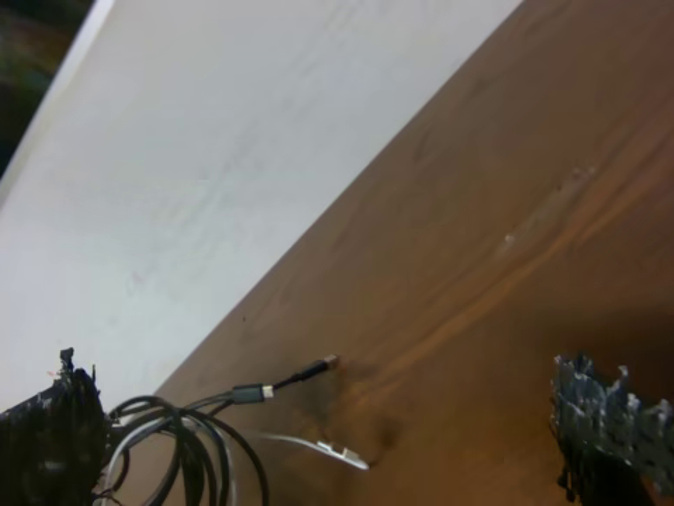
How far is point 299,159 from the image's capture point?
594mm

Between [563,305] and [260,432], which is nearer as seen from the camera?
[563,305]

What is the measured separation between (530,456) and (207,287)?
0.55m

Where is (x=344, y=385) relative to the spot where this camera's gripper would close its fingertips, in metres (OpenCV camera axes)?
(0.010, 0.077, 0.287)

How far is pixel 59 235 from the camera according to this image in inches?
24.53

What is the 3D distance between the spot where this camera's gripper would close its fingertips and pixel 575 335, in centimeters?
19.7

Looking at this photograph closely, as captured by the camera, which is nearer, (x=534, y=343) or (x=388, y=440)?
(x=534, y=343)

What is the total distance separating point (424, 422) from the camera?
292 mm

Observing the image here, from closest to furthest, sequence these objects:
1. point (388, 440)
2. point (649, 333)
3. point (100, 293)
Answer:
point (649, 333) < point (388, 440) < point (100, 293)

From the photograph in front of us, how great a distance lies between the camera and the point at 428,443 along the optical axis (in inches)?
11.09

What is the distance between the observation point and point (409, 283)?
1.270 feet

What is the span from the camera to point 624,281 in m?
0.24

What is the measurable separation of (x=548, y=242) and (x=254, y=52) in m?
0.39

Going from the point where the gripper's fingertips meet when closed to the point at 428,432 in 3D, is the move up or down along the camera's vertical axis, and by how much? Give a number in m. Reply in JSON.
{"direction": "down", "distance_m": 0.077}

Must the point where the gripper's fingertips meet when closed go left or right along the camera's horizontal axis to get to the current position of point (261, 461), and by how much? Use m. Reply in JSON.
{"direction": "left", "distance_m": 0.066}

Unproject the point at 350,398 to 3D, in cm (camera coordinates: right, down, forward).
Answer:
(1.0, 11.6, 36.6)

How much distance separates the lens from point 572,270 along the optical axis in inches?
10.51

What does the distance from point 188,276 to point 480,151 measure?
0.46 meters

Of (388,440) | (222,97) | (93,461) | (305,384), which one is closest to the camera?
(93,461)

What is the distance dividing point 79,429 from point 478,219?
12.71 inches

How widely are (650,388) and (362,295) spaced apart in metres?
0.26

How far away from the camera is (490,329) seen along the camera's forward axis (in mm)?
291

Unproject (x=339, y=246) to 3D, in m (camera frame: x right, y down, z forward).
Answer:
(0.002, -0.007, 0.535)

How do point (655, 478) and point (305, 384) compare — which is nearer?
point (655, 478)

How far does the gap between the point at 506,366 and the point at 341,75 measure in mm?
402

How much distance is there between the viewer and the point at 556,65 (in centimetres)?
38.6

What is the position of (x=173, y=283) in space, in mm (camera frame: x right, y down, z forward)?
(-247, 45, 679)
